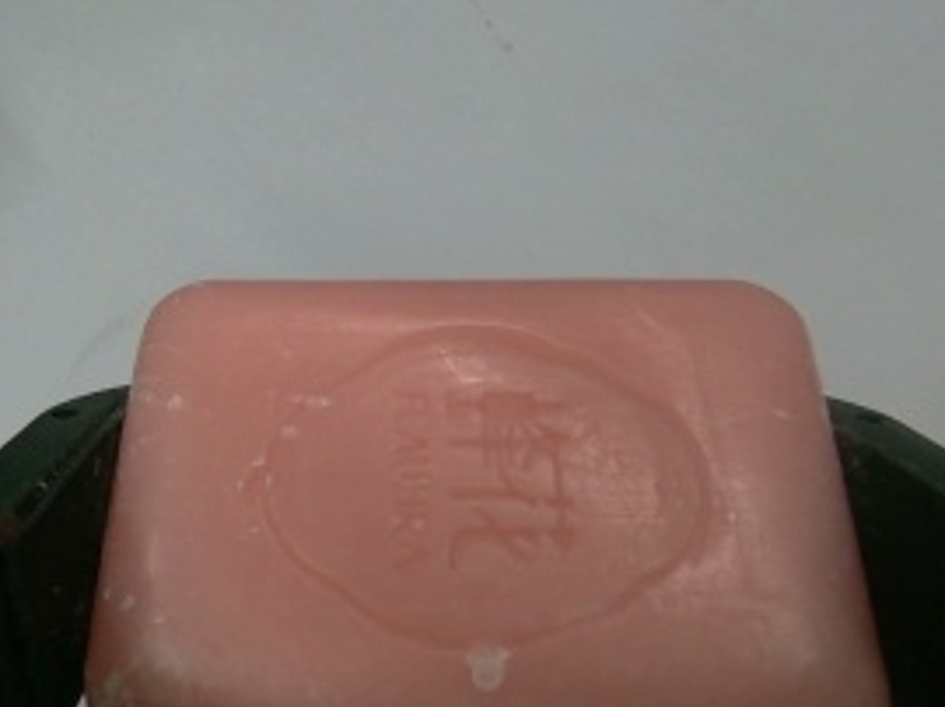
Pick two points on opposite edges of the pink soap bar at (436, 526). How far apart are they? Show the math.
Actual size ≈ 7.3 cm
Opposite edges: (113, 526), (848, 526)
Size in pixels = 848 - 113 = 735 px
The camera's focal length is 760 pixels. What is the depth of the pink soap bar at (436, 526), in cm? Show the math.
Depth = focal length · actual size / size in pixels = 760 · 7.3 / 735 = 7.5 cm
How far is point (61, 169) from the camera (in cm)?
22.9
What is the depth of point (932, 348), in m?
0.173
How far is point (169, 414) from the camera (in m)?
0.080
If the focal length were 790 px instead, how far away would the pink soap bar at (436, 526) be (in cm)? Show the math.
Depth = focal length · actual size / size in pixels = 790 · 7.3 / 735 = 7.8 cm
